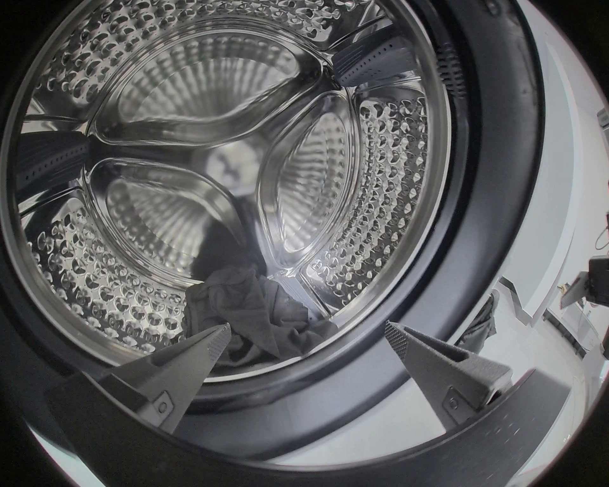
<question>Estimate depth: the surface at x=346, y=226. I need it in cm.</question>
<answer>35.3 cm.</answer>
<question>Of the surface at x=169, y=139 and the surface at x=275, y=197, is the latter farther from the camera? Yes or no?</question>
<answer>Yes.</answer>
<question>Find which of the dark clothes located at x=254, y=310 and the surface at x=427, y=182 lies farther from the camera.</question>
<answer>The dark clothes located at x=254, y=310.</answer>
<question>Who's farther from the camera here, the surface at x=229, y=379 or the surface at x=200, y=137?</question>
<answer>The surface at x=200, y=137.</answer>
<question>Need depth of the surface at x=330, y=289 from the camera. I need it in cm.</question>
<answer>31.5 cm.</answer>
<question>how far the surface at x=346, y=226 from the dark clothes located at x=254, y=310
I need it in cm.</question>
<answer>25.3 cm.</answer>
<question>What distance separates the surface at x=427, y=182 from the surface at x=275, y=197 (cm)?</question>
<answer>22.9 cm.</answer>
